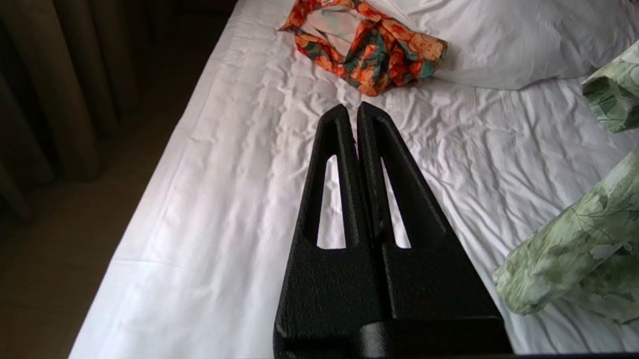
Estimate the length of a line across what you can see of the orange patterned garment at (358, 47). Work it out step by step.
Real size ≈ 20.1 cm
Edges: (342, 77), (379, 11)
Size in pixels = √((379 - 342)² + (77 - 11)²) = 76 px
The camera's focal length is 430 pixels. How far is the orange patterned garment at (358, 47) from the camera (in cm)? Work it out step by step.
Depth = focal length · real size / size in pixels = 430 · 20.1 / 76 = 113.7 cm
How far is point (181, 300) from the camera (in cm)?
65.2
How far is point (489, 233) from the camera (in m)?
0.830
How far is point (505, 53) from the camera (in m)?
1.099
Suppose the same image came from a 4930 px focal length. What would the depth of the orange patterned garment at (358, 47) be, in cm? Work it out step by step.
Depth = focal length · real size / size in pixels = 4930 · 20.1 / 76 = 1303.9 cm
